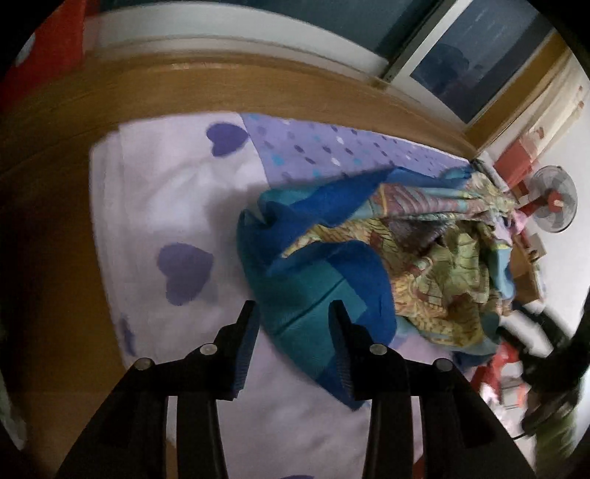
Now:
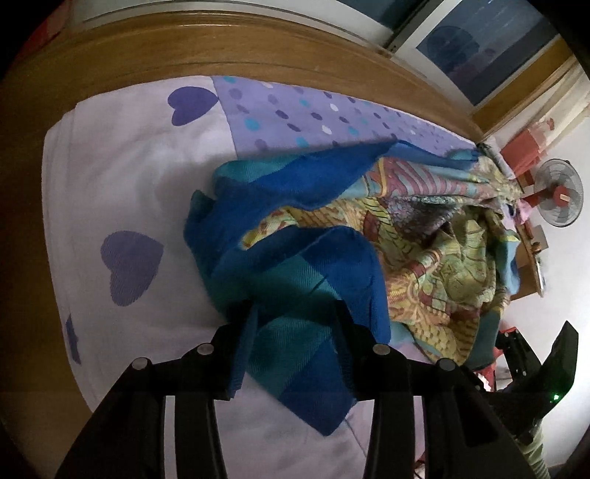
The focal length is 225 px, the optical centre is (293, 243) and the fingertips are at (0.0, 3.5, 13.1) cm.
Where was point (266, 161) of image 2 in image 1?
[296, 191]
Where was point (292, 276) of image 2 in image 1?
[319, 278]
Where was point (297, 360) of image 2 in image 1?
[327, 347]
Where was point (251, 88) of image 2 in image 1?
[273, 125]
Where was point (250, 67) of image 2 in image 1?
[267, 106]
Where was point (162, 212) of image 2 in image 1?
[211, 228]
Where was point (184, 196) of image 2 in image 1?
[230, 217]
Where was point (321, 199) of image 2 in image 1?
[338, 220]
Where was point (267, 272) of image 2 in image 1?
[300, 276]
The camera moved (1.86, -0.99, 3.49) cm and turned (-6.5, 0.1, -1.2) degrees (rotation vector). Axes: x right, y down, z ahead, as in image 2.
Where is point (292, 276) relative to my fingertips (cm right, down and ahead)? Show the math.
Same point in image 1: (319, 278)
Lens distortion: small
With the camera's turn undone = (319, 278) rotated by (6.5, -0.1, 1.2) degrees = (318, 253)
Shift in x = 318 - 292 = 26 px
Pixels from centre = 318 - 293 = 25 px
Depth = (focal length * move right - pixels from centre * move ahead) / shift = (225 * 1.86 - 25 * 3.49) / 26 = (418.5 - 87.25) / 26 = 331.25 / 26 = 12.7 cm
Right of the camera = (x - centre x) * depth / focal length = (292 - 293) * 12.7 / 225 = -0.1 cm
Down from the camera = (y - centre y) * depth / focal length = (276 - 243) * 12.7 / 225 = 1.9 cm
From the fingertips = (right, down, depth) - fingertips = (-0.1, 1.9, 12.7) - (0.0, 3.5, 13.1) = (-0.1, -1.6, -0.4) cm
If I closed now, would that point be between the fingertips? maybe
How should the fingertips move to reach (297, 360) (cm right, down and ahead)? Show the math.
Same point in image 1: (327, 347)
Lens distortion: noticeable, but triangulation still works here
With the camera's turn undone = (327, 347) rotated by (6.5, -0.1, 1.2) degrees = (323, 318)
Shift in y = 318 - 360 = -42 px
Pixels from centre = 318 - 243 = 75 px
Depth = (focal length * move down - pixels from centre * move ahead) / shift = (225 * (-0.99) - 75 * 3.49) / (-42) = (-222.75 - 261.75) / (-42) = -484.5 / (-42) = 11.5 cm
Right of the camera ≈ 0.2 cm
Down from the camera ≈ 6.7 cm
From the fingertips = (right, down, depth) - fingertips = (0.2, 6.7, 11.5) - (0.0, 3.5, 13.1) = (0.2, 3.2, -1.6) cm
If I closed now, would that point be between the fingertips? no
